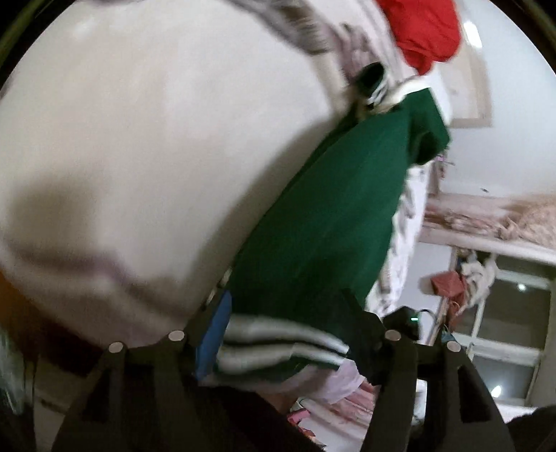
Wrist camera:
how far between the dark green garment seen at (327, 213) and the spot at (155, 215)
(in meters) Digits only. 0.119
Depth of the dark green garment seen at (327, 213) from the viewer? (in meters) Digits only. 0.155
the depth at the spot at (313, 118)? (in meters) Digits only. 0.227
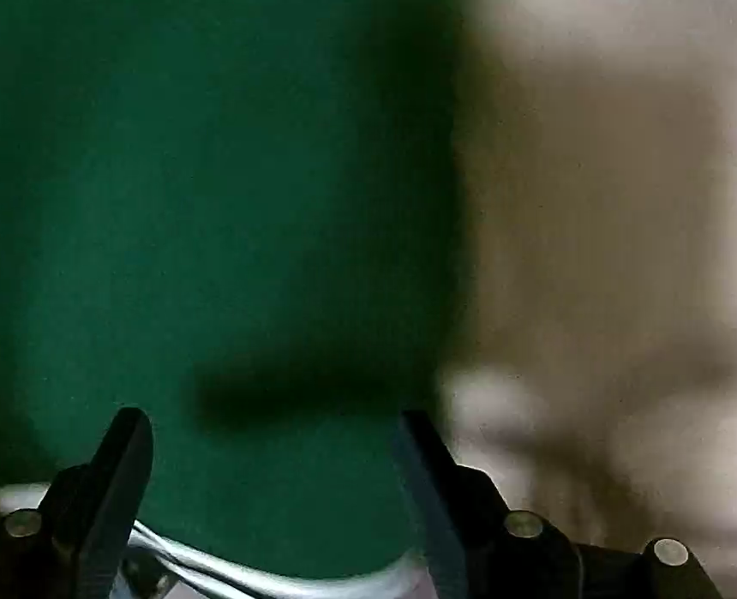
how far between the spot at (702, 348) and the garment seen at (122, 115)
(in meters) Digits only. 0.125
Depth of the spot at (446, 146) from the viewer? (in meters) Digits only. 0.090
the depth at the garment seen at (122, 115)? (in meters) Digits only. 0.097
